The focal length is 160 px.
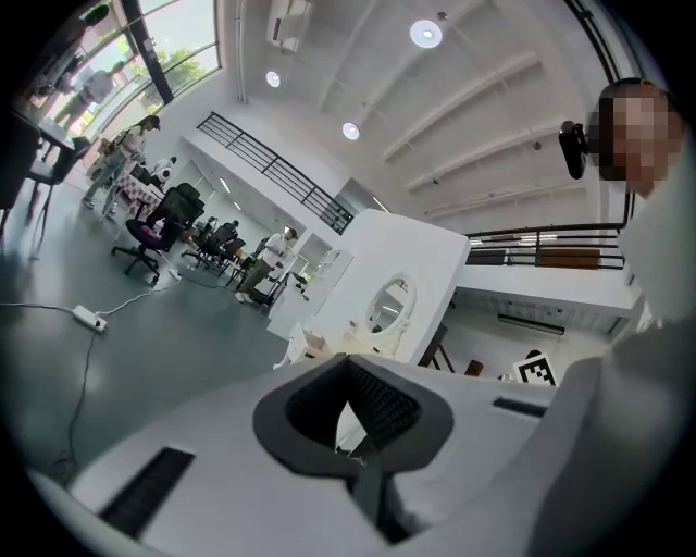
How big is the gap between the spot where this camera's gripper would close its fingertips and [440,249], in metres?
1.553

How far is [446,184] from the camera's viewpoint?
463.7 cm

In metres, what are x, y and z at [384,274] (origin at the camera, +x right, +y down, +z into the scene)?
(0.454, -0.004, 1.852)

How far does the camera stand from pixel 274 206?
4460mm

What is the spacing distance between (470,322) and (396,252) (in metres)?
2.469

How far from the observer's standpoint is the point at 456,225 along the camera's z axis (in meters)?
5.542

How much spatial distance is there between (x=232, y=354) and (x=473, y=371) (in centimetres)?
285.8

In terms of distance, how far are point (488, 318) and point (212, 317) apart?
4.556 metres

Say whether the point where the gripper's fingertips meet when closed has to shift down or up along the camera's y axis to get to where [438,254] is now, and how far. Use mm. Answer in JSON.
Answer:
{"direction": "up", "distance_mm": 244}

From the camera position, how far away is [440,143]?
3.630 meters

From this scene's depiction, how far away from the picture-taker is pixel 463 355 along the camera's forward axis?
2501mm

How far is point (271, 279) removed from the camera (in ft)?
12.288

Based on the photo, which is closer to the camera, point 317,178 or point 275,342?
point 275,342

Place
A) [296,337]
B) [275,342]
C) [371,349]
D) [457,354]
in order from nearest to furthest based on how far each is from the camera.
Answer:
[296,337] → [371,349] → [275,342] → [457,354]

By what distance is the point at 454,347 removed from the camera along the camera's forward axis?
2.755 metres

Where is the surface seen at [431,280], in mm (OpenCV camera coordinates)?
(715, 43, 1265)

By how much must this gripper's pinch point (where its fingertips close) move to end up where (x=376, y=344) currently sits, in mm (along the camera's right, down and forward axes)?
(252, 514, 1153)

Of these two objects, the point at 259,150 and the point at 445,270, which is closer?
the point at 445,270

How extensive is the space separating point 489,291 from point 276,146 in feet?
21.412

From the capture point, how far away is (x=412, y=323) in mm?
1155

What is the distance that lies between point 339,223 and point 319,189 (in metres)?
1.279

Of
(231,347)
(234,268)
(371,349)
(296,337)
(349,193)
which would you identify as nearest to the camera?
(296,337)

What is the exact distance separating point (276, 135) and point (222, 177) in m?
2.282

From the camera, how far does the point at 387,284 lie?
5.538 ft

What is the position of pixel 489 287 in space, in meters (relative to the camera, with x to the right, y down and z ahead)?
(2.411, 0.213, 2.199)

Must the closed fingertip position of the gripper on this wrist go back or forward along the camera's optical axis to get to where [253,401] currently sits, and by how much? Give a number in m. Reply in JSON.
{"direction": "back", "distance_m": 0.056}

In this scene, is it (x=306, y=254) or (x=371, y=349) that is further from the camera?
(x=306, y=254)
